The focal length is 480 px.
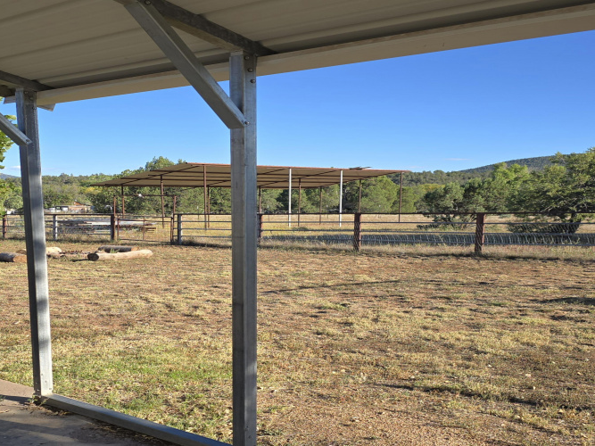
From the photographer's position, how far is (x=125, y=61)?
8.70 feet

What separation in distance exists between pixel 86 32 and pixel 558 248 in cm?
1233

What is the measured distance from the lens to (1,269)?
945 centimetres

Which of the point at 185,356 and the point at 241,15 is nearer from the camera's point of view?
the point at 241,15

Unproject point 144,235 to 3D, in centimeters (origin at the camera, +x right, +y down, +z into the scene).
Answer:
(-607, 48, 1877)

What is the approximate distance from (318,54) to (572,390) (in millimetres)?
2979

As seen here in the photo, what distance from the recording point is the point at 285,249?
1345 centimetres

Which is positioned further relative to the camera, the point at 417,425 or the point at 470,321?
the point at 470,321

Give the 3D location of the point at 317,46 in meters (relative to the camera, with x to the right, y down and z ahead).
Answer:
(0.09, -0.83, 2.26)

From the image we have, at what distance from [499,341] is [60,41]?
4488 millimetres

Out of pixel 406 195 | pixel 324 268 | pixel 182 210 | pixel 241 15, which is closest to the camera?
pixel 241 15

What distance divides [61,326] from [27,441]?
320 cm

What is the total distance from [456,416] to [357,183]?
45.5 meters

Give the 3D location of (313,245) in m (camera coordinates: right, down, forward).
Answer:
(0.44, 0.64, 13.55)

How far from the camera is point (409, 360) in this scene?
165 inches

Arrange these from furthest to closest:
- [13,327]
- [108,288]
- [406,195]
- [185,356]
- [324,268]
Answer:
1. [406,195]
2. [324,268]
3. [108,288]
4. [13,327]
5. [185,356]

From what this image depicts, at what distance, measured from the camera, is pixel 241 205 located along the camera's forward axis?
213 cm

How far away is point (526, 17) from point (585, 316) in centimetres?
502

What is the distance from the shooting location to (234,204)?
2139 mm

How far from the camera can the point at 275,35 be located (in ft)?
7.07

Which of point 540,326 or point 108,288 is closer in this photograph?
point 540,326

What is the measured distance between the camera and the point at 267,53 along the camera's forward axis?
2316 millimetres

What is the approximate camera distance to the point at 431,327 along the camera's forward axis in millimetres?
5325
